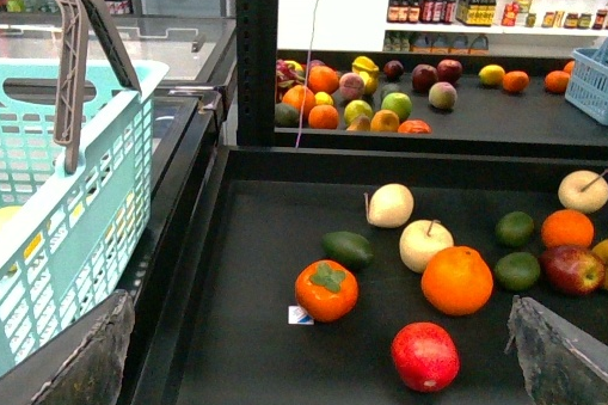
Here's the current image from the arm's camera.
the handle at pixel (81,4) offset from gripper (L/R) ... left: 13.4 cm
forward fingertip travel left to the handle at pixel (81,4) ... 24.9 cm
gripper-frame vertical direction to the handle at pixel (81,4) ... up
